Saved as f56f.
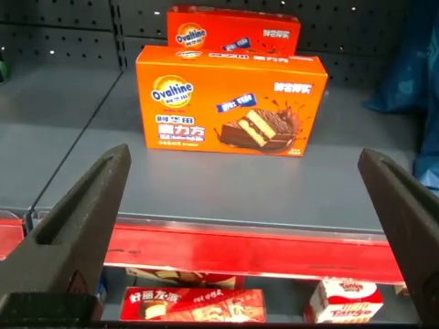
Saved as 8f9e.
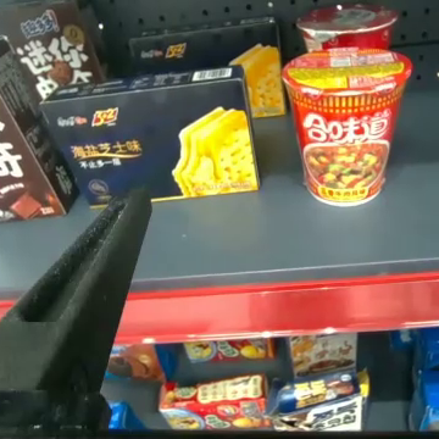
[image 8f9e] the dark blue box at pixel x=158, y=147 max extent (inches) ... 6.2
